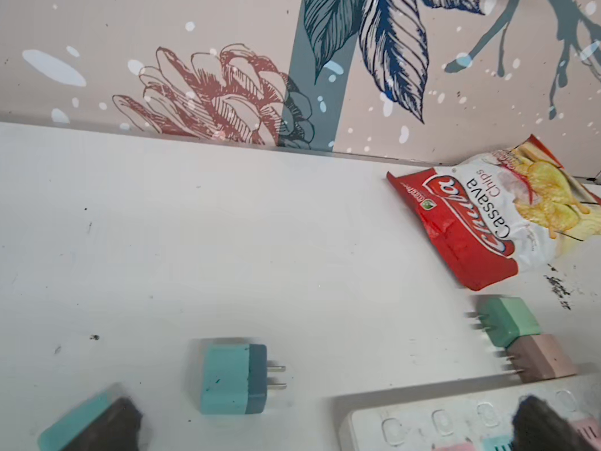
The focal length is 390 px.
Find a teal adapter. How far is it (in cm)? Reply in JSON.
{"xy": [232, 377], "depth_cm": 27.6}
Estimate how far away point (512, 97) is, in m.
0.62
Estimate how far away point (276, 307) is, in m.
0.36
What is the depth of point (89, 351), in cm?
28.9
